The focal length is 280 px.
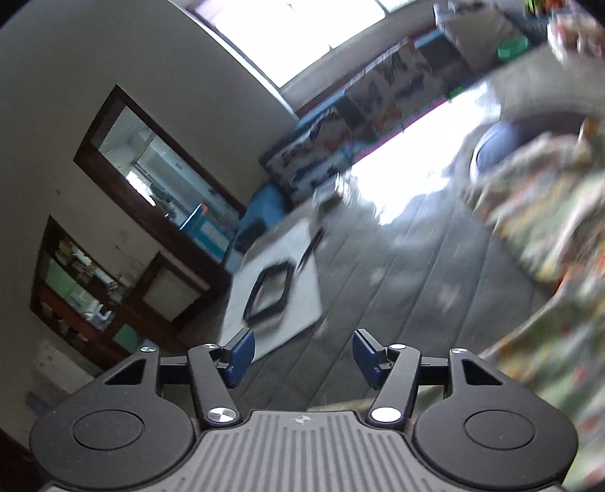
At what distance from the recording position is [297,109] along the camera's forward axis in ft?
6.750

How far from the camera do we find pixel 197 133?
71.50 inches

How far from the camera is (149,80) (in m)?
1.520

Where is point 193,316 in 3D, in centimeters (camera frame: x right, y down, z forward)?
(-119.9, 51.5, 285.1)

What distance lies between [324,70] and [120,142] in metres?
2.936

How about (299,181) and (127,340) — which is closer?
(299,181)

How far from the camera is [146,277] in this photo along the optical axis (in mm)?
2323

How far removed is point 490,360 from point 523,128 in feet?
1.076

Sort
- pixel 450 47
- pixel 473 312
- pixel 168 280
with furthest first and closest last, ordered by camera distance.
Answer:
pixel 168 280 → pixel 450 47 → pixel 473 312

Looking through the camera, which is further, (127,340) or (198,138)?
(127,340)

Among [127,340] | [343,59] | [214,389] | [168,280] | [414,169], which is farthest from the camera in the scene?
[127,340]

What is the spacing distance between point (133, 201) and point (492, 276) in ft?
8.896

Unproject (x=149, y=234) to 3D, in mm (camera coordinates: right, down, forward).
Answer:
(-1415, -313, 2299)

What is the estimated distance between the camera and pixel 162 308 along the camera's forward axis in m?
2.753

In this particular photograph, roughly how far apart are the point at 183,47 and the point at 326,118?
1.204m

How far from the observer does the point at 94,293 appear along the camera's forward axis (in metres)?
2.745

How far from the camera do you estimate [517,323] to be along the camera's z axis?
0.490 feet

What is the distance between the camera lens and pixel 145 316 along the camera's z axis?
248.5 centimetres

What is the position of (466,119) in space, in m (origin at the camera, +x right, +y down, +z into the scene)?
(0.279, -0.255, 0.372)

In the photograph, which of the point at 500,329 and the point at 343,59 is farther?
the point at 343,59

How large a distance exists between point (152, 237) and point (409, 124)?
228.0 cm

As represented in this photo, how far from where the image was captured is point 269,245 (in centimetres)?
58.4

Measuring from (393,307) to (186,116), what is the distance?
211.3cm
